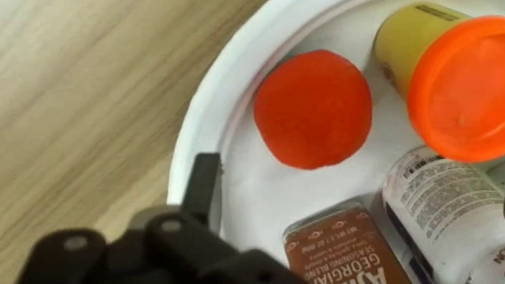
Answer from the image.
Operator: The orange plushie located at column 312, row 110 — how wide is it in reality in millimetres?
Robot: 46 millimeters.
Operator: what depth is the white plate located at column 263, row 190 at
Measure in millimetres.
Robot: 241 millimeters.
